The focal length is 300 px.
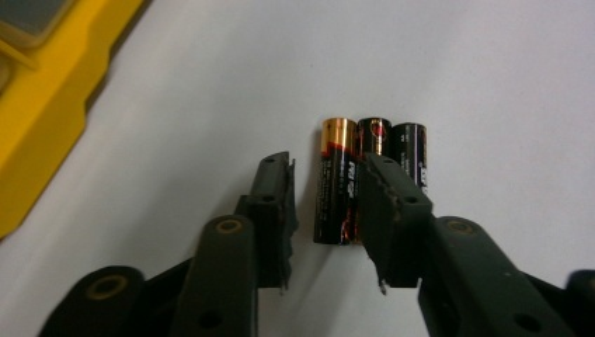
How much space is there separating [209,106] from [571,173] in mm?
157

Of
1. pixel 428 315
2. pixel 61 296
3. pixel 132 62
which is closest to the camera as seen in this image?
pixel 428 315

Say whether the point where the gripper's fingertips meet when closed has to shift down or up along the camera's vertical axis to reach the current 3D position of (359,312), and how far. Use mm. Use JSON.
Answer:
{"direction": "down", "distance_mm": 48}

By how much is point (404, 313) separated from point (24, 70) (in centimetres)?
16.3

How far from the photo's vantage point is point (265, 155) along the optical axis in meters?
0.13

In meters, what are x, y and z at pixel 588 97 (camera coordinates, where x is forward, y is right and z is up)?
(0.136, 0.131, 0.032)

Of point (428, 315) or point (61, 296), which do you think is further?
point (61, 296)

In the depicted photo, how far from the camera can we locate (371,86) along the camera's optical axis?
134 mm

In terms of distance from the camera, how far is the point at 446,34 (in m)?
0.14

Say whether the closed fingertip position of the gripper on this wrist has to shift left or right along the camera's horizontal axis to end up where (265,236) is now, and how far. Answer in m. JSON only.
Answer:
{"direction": "left", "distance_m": 0.018}

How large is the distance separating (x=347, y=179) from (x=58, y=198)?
0.378ft

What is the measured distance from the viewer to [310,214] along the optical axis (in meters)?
0.12

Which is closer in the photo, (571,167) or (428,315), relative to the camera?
(428,315)

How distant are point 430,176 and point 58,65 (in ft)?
0.49

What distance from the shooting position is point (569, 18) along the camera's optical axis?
0.471 ft

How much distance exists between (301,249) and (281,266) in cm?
4.3

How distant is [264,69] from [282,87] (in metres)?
0.01

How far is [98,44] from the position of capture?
11.8 cm

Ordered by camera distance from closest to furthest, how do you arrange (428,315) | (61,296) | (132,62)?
(428,315), (61,296), (132,62)

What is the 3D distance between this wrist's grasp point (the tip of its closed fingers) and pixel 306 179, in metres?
0.01

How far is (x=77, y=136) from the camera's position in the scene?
12.5 cm

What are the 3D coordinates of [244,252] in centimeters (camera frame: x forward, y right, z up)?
(6.1, -1.0, -1.7)

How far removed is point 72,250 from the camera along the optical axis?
0.384 feet

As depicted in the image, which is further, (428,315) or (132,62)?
(132,62)

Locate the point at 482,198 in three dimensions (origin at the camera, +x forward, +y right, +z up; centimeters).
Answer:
(12.5, 7.7, -1.3)

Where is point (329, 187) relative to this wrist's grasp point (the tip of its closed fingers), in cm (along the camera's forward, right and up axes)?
(-0.7, 0.1, 0.0)

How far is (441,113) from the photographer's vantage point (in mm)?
132
